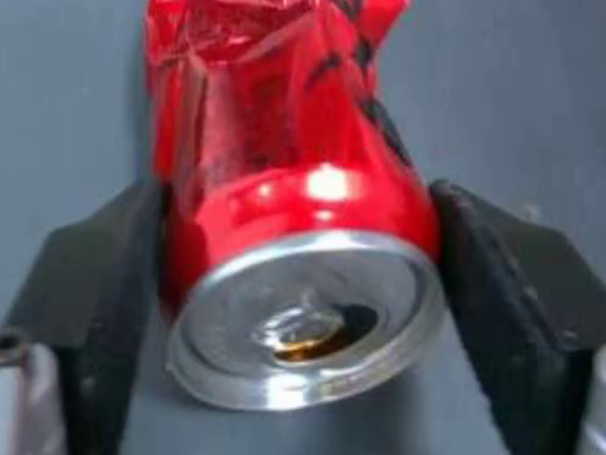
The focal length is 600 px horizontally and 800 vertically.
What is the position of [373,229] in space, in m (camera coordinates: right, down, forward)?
(0.012, 0.000, 0.102)

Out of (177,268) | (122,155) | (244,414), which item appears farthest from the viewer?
(122,155)

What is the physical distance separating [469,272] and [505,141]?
7.1 centimetres

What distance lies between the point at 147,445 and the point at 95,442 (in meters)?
0.054

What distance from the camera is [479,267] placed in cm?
10.4

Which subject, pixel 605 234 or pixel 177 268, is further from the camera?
pixel 605 234

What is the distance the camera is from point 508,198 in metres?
0.162

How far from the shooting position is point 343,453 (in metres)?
0.137

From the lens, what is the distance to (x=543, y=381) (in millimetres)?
89

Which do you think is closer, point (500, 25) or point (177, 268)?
point (177, 268)

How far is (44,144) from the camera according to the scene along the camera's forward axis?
0.537 ft

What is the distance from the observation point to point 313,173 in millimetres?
100

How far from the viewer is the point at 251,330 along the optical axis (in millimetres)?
112

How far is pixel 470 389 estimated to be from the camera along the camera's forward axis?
5.67 inches

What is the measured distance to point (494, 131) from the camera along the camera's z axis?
0.170 meters

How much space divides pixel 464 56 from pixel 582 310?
0.101m

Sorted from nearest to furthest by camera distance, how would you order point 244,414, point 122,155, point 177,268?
point 177,268
point 244,414
point 122,155

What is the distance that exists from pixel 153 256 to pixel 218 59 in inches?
1.32

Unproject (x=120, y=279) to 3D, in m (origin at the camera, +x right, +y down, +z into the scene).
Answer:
(-0.029, 0.006, 0.091)

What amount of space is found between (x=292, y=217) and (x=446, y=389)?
0.210 feet

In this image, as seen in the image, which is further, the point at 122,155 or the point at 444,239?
the point at 122,155

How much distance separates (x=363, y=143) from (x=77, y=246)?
51mm

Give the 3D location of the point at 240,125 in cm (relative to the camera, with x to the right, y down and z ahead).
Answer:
(-1.2, -1.4, 10.7)
